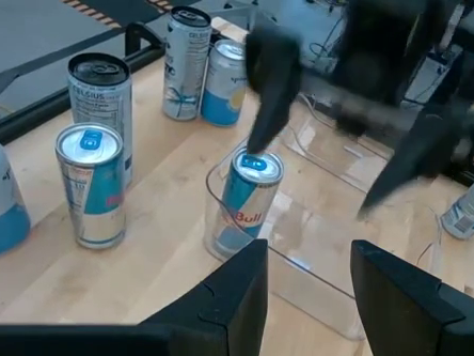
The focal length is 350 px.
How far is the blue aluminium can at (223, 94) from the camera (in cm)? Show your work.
True size ≈ 13.0 cm
Edges: (218, 125), (233, 41)
Apparent size = √((233 − 218)² + (125 − 41)²) = 85 px
Distance from the camera = focal length × true size ÷ apparent size = 350 × 13.0 ÷ 85 = 53.5 cm
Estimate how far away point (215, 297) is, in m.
0.07
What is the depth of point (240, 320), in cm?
6.7
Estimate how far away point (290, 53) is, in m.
0.24
